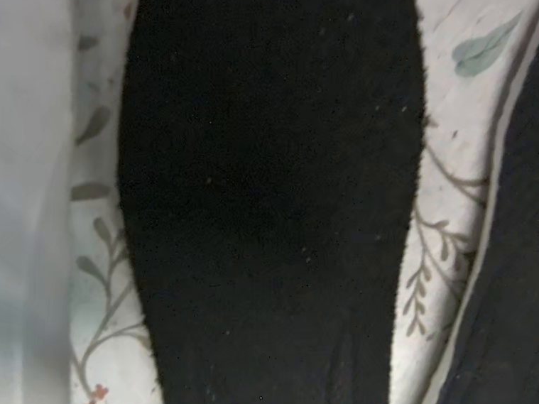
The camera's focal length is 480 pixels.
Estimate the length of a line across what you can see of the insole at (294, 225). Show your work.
Actual span ≈ 7.7 cm
Edge pixels: (124, 214), (405, 233)
Span in pixels = √((405 − 124)² + (233 − 214)²) = 282 px
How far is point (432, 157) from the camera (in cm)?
14.3
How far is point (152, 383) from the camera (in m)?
0.13
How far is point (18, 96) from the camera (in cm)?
9.7
